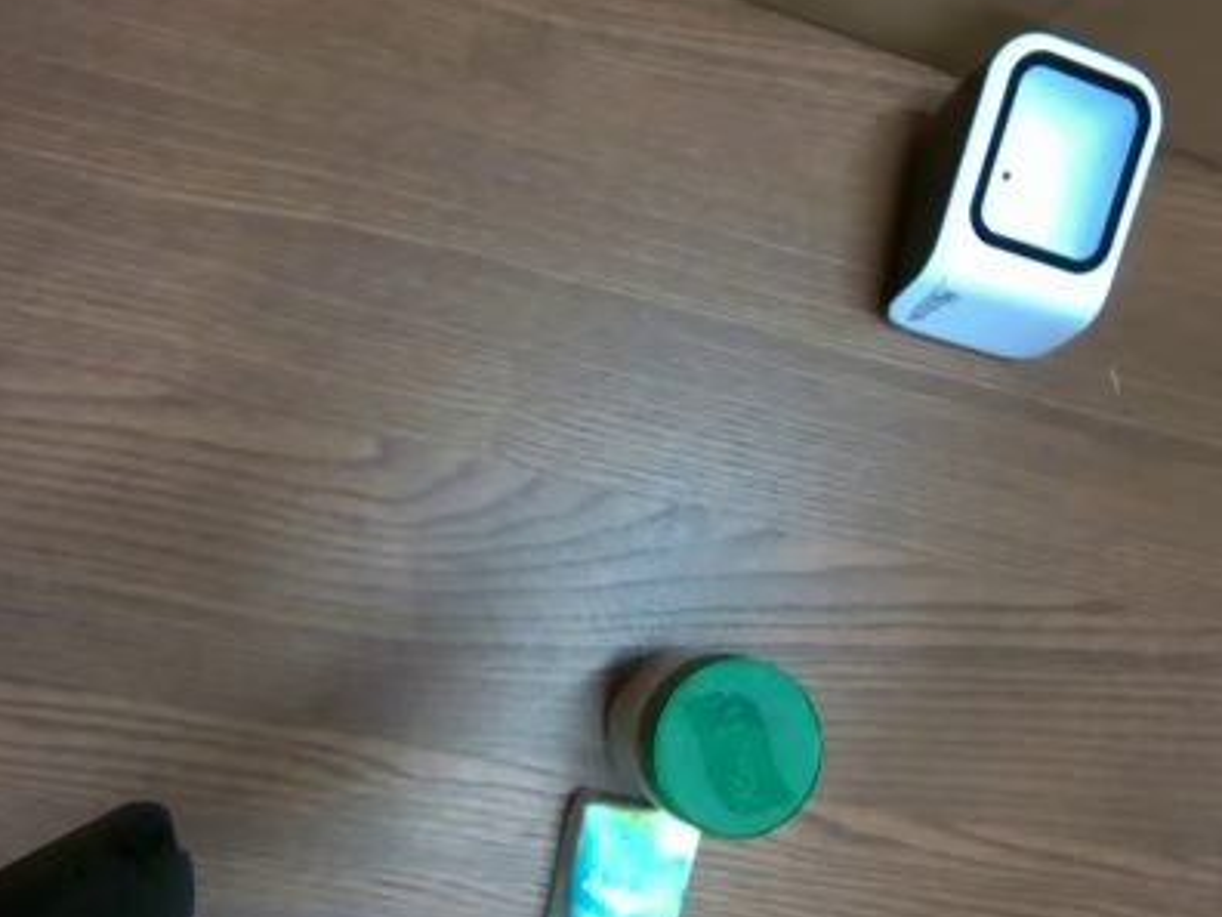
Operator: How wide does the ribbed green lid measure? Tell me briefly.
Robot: The ribbed green lid: about 0.068 m.
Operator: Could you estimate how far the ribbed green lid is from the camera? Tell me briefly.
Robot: Maybe 0.367 m.
